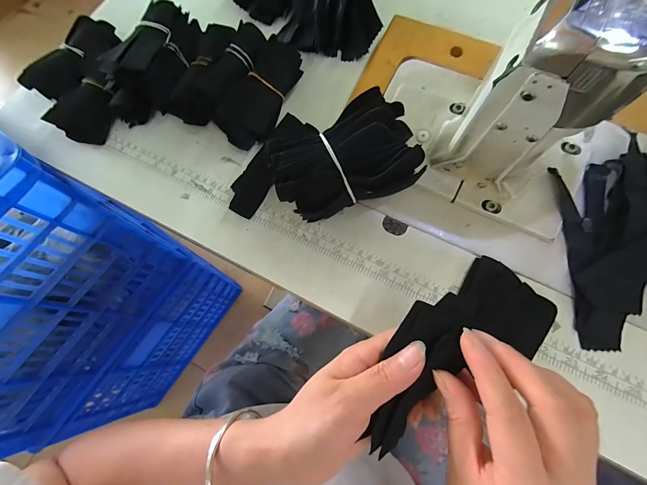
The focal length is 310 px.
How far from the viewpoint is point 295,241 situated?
0.317 meters

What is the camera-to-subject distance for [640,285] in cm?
27.2

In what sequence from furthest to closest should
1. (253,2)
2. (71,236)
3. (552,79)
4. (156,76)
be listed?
(71,236), (253,2), (156,76), (552,79)

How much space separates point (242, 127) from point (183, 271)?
1.514 feet

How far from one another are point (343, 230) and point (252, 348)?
0.247 meters

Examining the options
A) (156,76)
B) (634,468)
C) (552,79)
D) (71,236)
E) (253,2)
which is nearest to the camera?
(552,79)

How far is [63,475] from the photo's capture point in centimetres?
24.9

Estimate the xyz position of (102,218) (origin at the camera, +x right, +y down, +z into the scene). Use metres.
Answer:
(-0.323, -0.035, 0.450)

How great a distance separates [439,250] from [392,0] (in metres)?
0.332

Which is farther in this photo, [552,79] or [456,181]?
[456,181]

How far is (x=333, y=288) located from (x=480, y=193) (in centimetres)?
17.0

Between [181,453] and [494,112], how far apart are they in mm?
330

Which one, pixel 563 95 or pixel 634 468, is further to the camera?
pixel 634 468

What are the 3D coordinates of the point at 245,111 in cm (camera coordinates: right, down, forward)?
(-8.5, -14.3, 33.5)

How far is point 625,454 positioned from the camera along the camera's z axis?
0.815 feet

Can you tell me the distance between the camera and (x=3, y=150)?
315mm

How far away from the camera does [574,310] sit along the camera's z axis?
0.904 ft

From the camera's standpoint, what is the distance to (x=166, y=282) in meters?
0.663

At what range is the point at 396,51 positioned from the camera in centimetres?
35.0

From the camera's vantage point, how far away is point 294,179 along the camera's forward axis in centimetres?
25.8

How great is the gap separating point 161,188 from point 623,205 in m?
0.453

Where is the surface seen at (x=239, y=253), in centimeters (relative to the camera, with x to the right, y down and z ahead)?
(-8.5, 1.1, 31.2)
